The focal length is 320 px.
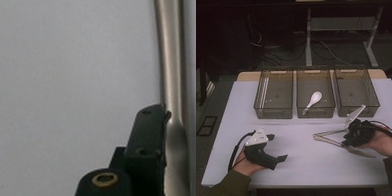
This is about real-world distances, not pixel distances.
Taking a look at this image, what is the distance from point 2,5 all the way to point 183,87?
0.305ft

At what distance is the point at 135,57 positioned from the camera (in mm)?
140

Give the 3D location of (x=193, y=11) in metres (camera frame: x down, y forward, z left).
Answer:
(-0.039, 0.135, -0.042)

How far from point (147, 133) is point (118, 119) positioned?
0.055 metres

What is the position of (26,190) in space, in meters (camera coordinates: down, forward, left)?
(0.040, 0.145, 0.030)

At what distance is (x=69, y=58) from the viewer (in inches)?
5.83

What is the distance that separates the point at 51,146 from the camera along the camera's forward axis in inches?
5.69

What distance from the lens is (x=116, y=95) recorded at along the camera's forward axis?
0.459ft

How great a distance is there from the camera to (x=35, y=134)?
5.80 inches

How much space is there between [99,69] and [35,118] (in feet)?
0.117

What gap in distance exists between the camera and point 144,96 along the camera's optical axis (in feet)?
0.448

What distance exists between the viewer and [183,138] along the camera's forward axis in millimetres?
128

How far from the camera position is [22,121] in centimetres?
15.0

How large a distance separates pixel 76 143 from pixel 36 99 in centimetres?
2.7

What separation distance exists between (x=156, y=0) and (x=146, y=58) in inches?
1.06

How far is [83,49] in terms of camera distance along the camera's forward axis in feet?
0.482

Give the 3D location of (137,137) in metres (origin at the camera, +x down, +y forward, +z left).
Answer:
(0.010, 0.082, -0.010)

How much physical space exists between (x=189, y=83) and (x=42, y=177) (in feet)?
0.247
